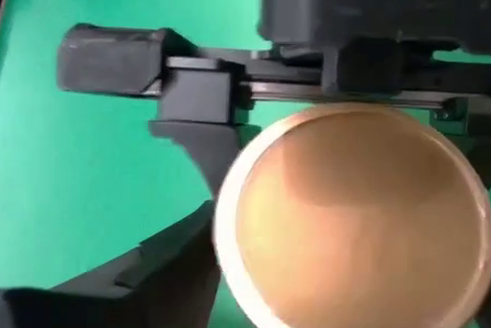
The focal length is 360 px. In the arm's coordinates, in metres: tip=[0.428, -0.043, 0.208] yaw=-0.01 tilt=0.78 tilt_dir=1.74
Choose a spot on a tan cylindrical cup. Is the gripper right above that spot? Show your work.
Tan cylindrical cup: pixel (354, 229)
Where the gripper would land: (332, 219)
Gap right in the image ≈ 0.007 m
Gap up in the image ≈ -0.010 m
Image right, in the arm's axes = (cos(yaw), sin(yaw)) = (cos(-0.01), sin(-0.01)) = (1.000, -0.010)
Image up, in the arm's axes = (-sin(yaw), cos(yaw)) = (0.010, 1.000)
Move = gap right × image right + gap up × image up = 0.007 × (1.000, -0.010) + (-0.010) × (0.010, 1.000) = (0.007, -0.010) m
Goal = tip + move = (0.428, -0.043) + (0.007, -0.010) = (0.435, -0.053) m
Distance to move = √(0.007² + (-0.010)²) = 0.012 m
Lined up (within 0.02 m)? 0.012 < 0.02, so yes
